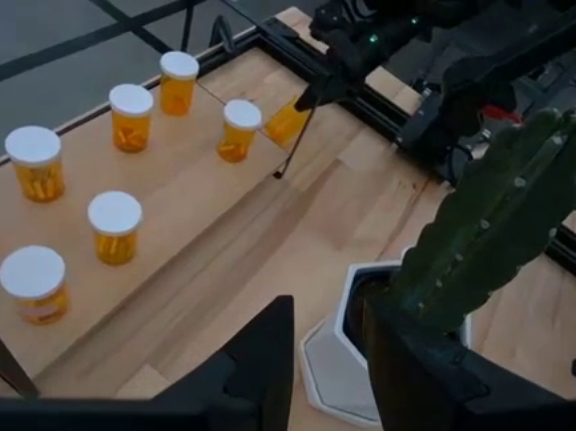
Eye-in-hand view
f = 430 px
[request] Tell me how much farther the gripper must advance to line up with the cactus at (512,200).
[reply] 140 millimeters
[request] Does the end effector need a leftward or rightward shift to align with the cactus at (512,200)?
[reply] right
